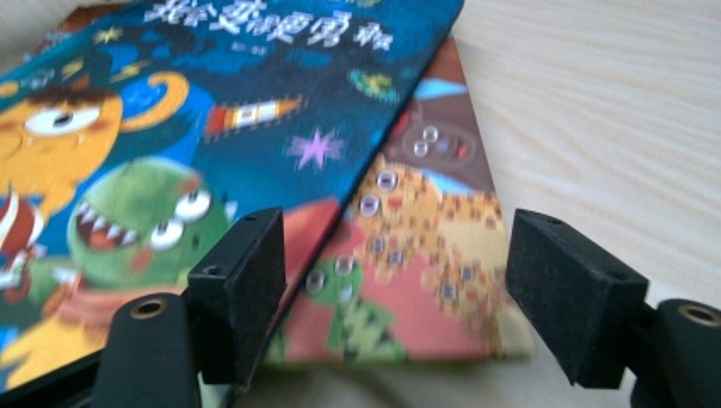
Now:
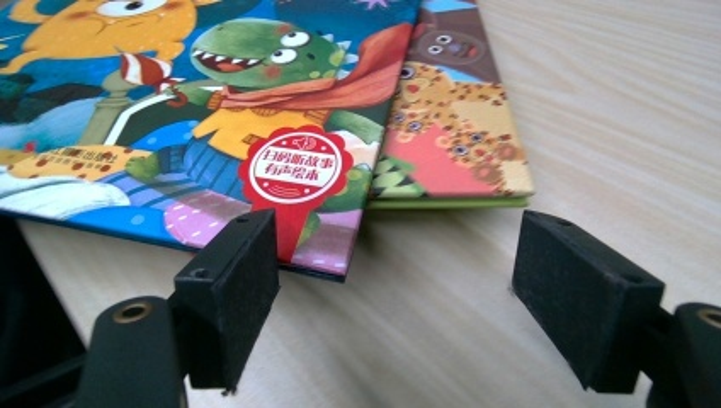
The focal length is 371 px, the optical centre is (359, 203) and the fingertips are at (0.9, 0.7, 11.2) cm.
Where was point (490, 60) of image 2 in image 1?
[483, 160]
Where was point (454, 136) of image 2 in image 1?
[442, 273]
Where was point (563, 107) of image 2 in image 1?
[568, 199]
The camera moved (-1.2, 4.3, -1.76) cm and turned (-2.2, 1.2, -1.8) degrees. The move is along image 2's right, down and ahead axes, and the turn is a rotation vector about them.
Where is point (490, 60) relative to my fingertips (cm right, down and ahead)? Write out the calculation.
Same point in image 1: (483, 160)
Lens distortion: small
Without the rotation = (483, 160) rotated by (2.2, -1.2, 1.8) degrees = (477, 150)
Shift in y = 150 - 60 = 90 px
Pixels from centre = 150 - 203 = -53 px
Depth = (focal length · move down - pixels from centre · move ahead) / shift = (371 · 4.3 - (-53) · (-1.76)) / 90 = (1595.3 - 93.28) / 90 = 1502.02 / 90 = 16.7 cm
Right of the camera = (x - centre x) · depth / focal length = (490 - 359) · 16.7 / 371 = 5.9 cm
Down from the camera = (y - centre y) · depth / focal length = (60 - 203) · 16.7 / 371 = -6.4 cm
Offset = (right, down, depth) - fingertips = (5.9, -6.4, 16.7) - (0.9, 0.7, 11.2) = (5.0, -7.1, 5.5) cm
Between the fingers? no
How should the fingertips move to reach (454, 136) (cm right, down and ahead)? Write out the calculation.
Same point in image 1: (442, 273)
Lens distortion: small
Without the rotation = (442, 273) rotated by (2.2, -1.2, 1.8) degrees = (431, 260)
Shift in y = 260 - 136 = 124 px
Pixels from centre = 260 - 203 = 57 px
Depth = (focal length · move down - pixels from centre · move ahead) / shift = (371 · 4.3 - 57 · (-1.76)) / 124 = (1595.3 - (-100.32)) / 124 = 1695.62 / 124 = 13.7 cm
Right of the camera = (x - centre x) · depth / focal length = (454 - 359) · 13.7 / 371 = 3.5 cm
Down from the camera = (y - centre y) · depth / focal length = (136 - 203) · 13.7 / 371 = -2.5 cm
Offset = (right, down, depth) - fingertips = (3.5, -2.5, 13.7) - (0.9, 0.7, 11.2) = (2.6, -3.2, 2.5) cm
Between the fingers? no
